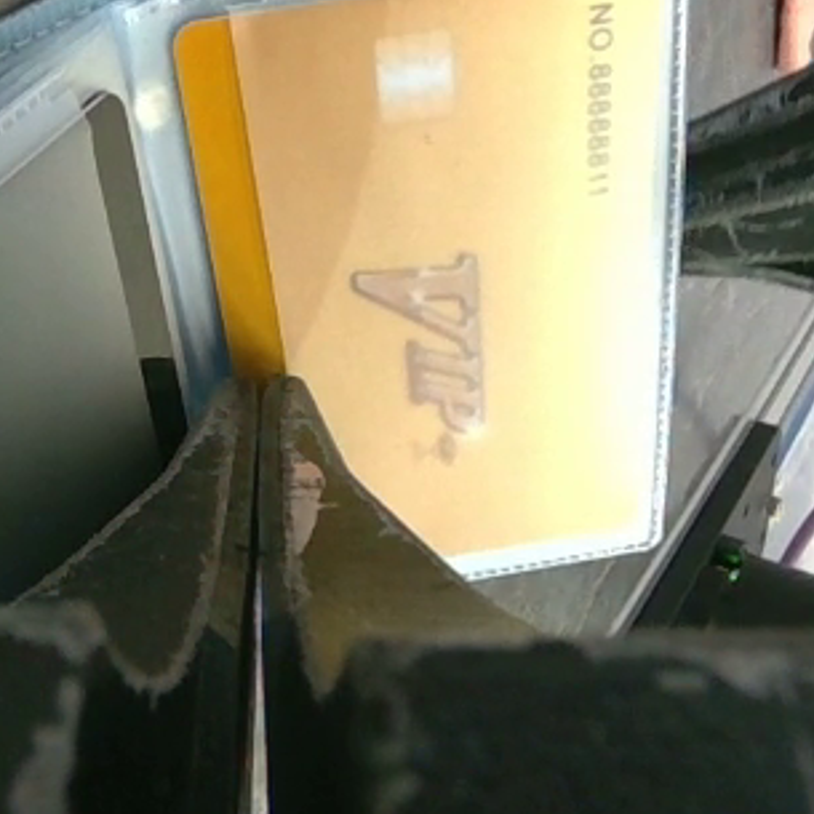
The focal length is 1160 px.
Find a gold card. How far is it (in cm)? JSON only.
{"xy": [431, 121], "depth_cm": 13.3}
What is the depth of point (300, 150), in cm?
13.3
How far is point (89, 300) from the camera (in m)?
0.117
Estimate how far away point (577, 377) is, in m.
0.152
